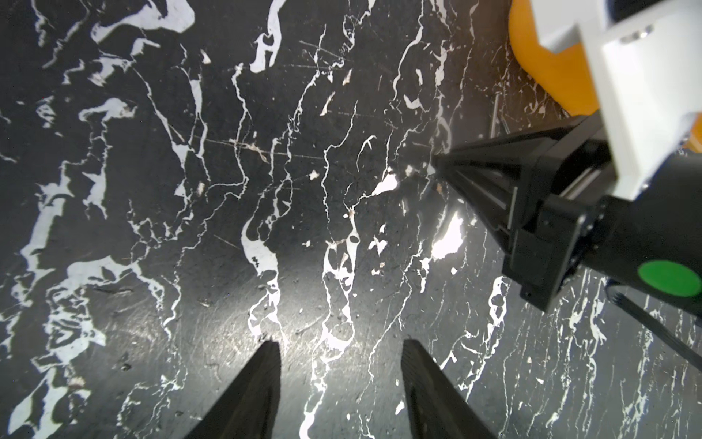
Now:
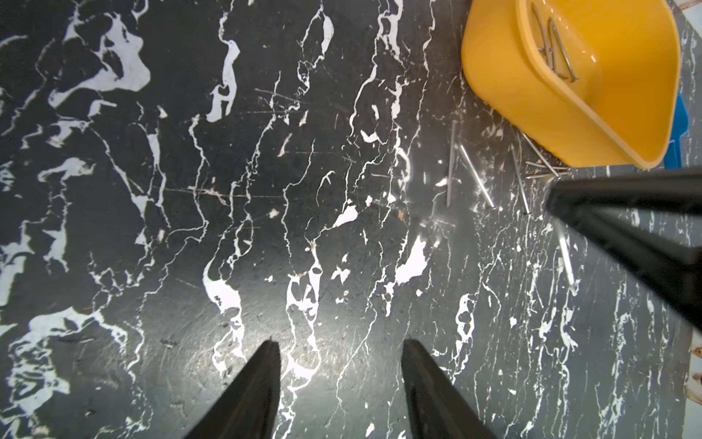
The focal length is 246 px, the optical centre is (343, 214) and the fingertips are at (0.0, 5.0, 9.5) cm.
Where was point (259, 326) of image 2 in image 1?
[295, 291]
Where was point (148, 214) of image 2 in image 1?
[189, 165]
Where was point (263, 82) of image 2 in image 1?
[308, 34]
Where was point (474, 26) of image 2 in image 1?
out of view
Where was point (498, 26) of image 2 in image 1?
out of view
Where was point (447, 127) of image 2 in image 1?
[490, 99]
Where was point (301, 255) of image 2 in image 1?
[340, 221]
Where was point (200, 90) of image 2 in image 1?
[244, 37]
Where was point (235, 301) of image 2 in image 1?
[272, 264]
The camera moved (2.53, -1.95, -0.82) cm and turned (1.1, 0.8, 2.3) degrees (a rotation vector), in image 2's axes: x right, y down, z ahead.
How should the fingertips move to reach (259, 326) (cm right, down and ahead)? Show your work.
In image 1: (295, 291)
Lens distortion: small
With the camera's turn undone = (295, 291) rotated by (-1.1, -0.8, -2.3) degrees = (294, 298)
Disparity in x = 294 - 259 = 35 px
Pixels from centre = 294 - 343 = -49 px
Depth = (focal length × move right - pixels from centre × move ahead) / disparity = (246 × 2.53 - (-49) × (-0.82)) / 35 = (622.38 - 40.18) / 35 = 582.2 / 35 = 16.6 cm
Right of the camera ≈ -5.6 cm
Down from the camera ≈ 7.1 cm
From the fingertips = (right, down, depth) - fingertips = (-5.6, 7.1, 16.6) - (0.0, 5.0, 9.5) = (-5.6, 2.1, 7.1) cm
Between the fingers? no
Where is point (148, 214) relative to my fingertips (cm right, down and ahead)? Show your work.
In image 1: (189, 165)
Lens distortion: small, but non-square pixels can throw off triangulation
Estimated depth ≈ 14.3 cm
Right of the camera = (x - centre x) × depth / focal length = (148 - 343) × 14.3 / 246 = -11.3 cm
Down from the camera = (y - centre y) × depth / focal length = (214 - 214) × 14.3 / 246 = 0.0 cm
From the fingertips = (right, down, depth) - fingertips = (-11.3, 0.0, 14.3) - (0.0, 5.0, 9.5) = (-11.3, -5.0, 4.8) cm
Between the fingers? no
